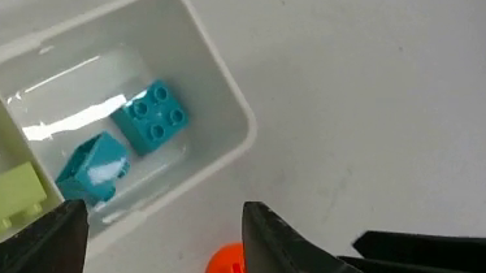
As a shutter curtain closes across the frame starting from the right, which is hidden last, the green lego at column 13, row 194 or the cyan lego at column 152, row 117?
The green lego
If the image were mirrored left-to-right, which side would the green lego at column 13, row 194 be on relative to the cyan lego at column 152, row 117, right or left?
Right
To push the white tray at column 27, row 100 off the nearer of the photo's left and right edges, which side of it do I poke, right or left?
Right
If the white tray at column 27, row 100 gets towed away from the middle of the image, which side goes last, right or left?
Right
